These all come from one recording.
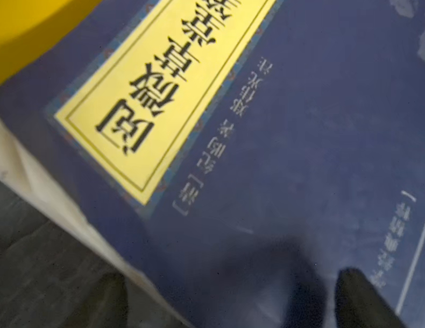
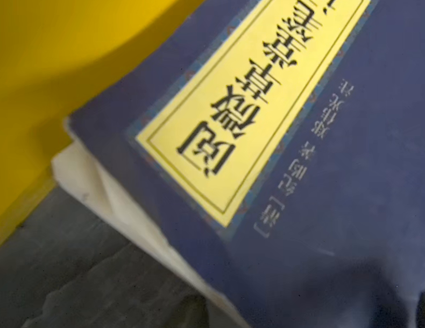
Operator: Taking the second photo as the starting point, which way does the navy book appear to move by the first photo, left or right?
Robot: left
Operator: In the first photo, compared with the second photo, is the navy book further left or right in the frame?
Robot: left
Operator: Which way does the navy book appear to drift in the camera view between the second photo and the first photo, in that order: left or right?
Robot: left
